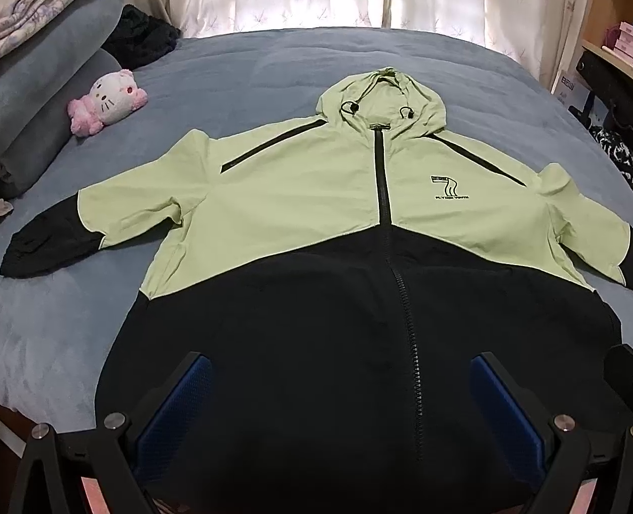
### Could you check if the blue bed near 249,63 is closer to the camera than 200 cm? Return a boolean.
true

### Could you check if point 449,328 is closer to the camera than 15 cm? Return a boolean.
false

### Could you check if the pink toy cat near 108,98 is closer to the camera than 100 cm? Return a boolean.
true

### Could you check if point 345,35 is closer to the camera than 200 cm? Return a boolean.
true

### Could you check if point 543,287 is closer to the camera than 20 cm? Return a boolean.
false

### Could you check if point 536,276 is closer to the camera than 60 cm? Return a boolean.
true

